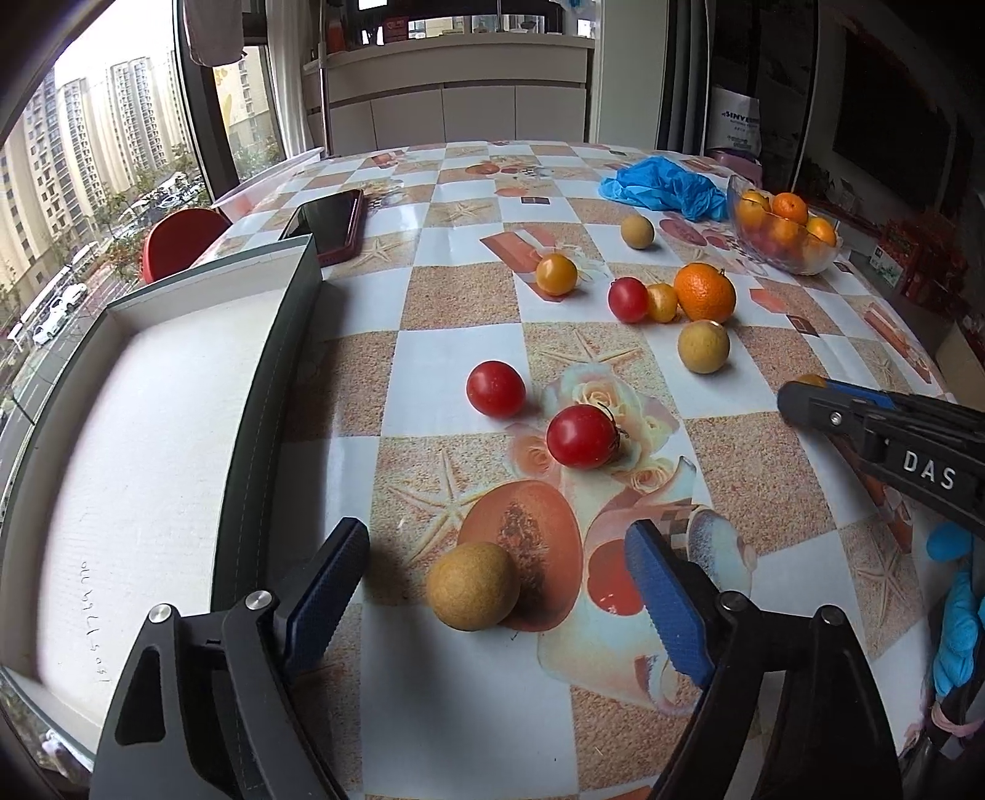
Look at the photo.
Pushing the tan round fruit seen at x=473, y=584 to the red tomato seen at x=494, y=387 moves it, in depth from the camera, farther
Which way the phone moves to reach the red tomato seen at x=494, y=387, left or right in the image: right.
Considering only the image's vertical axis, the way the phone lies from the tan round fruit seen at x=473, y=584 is up.
